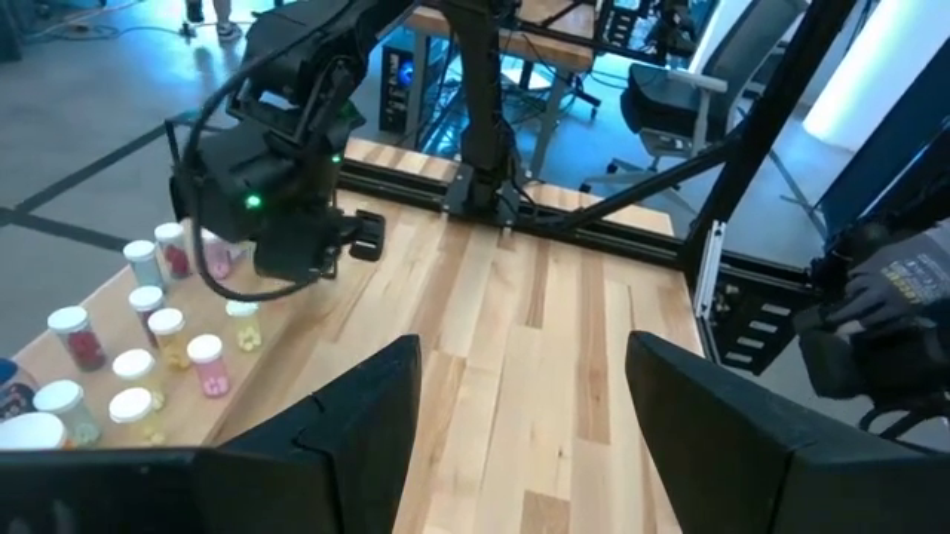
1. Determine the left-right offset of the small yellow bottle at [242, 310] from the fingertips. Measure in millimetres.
234 millimetres left to line up with the small yellow bottle at [242, 310].
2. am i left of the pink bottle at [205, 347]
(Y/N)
N
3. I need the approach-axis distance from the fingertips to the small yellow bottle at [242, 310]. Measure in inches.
Estimated 12.3 inches.
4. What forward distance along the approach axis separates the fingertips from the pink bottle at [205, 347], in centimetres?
Approx. 26.4 centimetres.
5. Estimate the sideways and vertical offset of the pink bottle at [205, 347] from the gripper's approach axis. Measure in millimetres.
In the gripper frame, pointing the fingers straight at the pink bottle at [205, 347] calls for a shift of 245 millimetres left and 145 millimetres down.
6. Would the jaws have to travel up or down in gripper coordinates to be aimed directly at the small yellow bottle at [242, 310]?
In gripper coordinates, pointing straight at the small yellow bottle at [242, 310] requires the gripper to move down.
